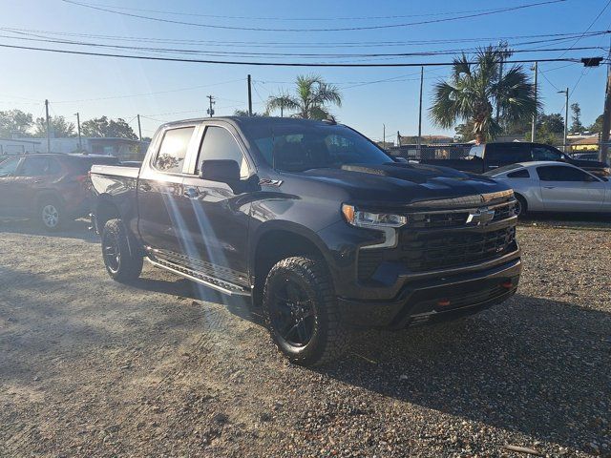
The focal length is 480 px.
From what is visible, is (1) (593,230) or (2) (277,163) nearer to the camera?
(2) (277,163)

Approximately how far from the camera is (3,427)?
2.98 m

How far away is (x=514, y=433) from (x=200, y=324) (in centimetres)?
292

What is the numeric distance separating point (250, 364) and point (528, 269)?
4.34m

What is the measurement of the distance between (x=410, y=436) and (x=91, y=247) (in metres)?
7.44

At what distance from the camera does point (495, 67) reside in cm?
1947

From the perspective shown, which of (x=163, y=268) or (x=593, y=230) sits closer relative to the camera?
(x=163, y=268)

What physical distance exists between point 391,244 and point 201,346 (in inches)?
78.3

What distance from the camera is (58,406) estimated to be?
10.6 feet

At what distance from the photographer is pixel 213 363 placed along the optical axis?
3.82 m

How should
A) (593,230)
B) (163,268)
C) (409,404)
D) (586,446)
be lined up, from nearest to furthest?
1. (586,446)
2. (409,404)
3. (163,268)
4. (593,230)

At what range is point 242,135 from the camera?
14.0 ft

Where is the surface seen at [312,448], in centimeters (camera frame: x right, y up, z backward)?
(4, -123, -271)

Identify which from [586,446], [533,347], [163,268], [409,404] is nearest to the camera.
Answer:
[586,446]

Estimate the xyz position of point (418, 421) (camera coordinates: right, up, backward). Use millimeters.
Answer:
(690, -1174, -2955)

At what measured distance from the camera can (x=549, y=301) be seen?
16.8 feet

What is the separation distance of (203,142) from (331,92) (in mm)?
17715

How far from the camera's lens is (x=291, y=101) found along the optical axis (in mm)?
21594

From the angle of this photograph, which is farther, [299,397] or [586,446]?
[299,397]

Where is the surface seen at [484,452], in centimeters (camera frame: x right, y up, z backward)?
(97, -122, -263)

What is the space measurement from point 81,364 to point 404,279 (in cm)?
266

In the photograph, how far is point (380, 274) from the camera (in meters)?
3.12

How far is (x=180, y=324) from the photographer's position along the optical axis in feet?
15.4
